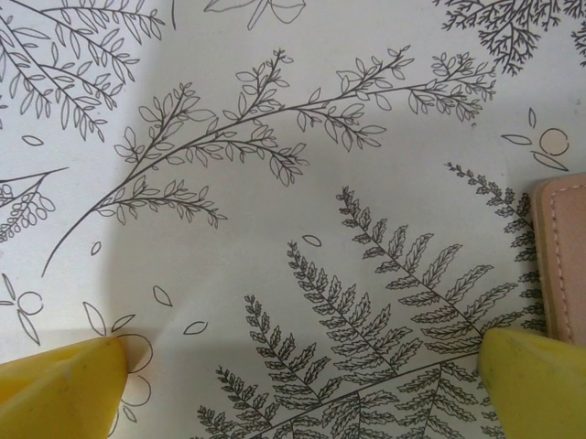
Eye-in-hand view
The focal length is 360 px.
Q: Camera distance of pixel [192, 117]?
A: About 9.5 centimetres.
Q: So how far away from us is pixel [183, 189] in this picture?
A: About 9.5 centimetres.
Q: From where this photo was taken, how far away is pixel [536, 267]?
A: About 9.3 centimetres.
